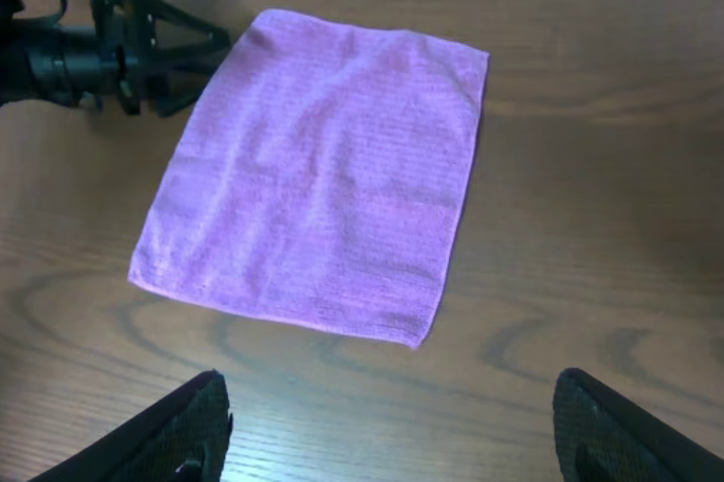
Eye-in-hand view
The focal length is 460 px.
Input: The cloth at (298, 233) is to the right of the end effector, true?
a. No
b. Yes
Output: a
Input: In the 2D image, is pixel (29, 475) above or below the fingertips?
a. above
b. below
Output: b
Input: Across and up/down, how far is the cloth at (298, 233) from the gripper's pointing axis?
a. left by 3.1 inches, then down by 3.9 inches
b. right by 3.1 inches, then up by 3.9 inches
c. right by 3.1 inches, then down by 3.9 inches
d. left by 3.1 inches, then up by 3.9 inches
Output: a
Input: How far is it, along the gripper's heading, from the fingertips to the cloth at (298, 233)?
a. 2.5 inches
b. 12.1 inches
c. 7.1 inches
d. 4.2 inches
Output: b
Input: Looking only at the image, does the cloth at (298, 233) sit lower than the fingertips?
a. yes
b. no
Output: b
